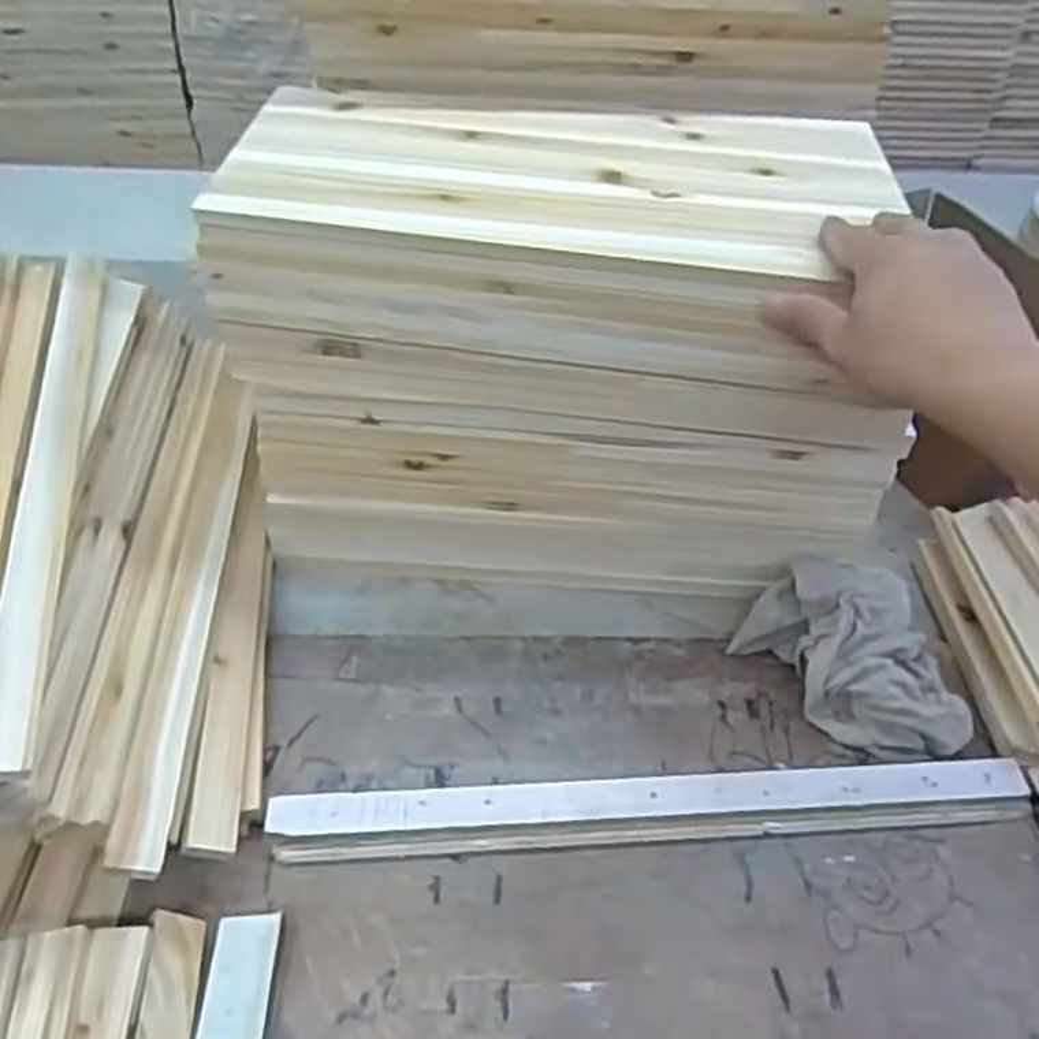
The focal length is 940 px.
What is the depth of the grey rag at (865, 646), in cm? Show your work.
Edge pixels: (776, 582), (968, 745)
Real size ≈ 16.9 cm
Size in pixels = √((968 − 776)² + (745 − 582)²) = 252 px
Depth = focal length × real size ÷ size in pixels = 940 × 16.9 ÷ 252 = 63.0 cm
